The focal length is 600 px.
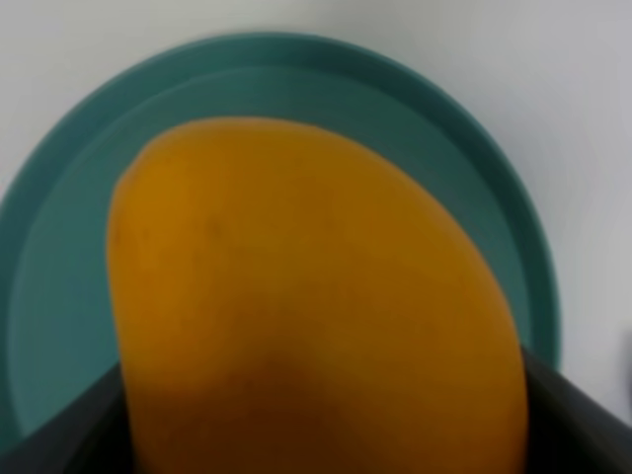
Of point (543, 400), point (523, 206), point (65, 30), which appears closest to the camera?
point (543, 400)

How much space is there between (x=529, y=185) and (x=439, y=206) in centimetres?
3.9

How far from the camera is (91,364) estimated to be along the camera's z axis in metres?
0.234

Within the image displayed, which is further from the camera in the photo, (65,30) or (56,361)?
(65,30)

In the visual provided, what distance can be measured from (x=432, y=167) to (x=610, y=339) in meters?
0.094

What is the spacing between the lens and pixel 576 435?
0.285ft

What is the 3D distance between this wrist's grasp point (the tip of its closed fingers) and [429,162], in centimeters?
14.2

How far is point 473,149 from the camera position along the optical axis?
240 mm

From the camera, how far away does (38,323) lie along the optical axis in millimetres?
238

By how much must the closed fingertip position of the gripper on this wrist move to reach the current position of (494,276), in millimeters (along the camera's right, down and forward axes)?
(65, -15, 110)

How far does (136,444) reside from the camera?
96mm

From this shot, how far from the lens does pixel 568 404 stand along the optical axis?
0.093 m

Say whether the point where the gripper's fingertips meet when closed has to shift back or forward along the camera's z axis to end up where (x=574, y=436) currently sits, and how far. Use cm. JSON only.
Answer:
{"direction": "back", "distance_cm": 3.3}

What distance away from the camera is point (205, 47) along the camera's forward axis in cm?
25.0

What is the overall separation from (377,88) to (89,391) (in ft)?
0.613

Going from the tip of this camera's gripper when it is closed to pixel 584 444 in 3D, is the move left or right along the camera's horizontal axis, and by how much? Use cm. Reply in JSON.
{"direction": "right", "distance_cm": 3.5}

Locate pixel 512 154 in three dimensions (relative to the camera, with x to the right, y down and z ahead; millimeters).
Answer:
(79, -34, 246)

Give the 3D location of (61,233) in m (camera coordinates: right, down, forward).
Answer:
(-0.103, -0.002, 0.244)

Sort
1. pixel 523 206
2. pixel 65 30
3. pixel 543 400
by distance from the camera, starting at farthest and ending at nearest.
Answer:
pixel 65 30
pixel 523 206
pixel 543 400

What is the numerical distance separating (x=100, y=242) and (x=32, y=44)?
0.101m

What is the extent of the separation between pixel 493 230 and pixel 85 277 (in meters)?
0.162

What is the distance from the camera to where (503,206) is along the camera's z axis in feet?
0.774

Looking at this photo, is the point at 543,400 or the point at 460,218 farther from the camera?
the point at 460,218

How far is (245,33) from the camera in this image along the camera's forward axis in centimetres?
25.1

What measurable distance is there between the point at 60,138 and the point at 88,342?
8.2cm

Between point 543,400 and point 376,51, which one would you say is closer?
point 543,400

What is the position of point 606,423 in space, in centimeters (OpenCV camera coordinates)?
(4.2, 2.7, 8.8)
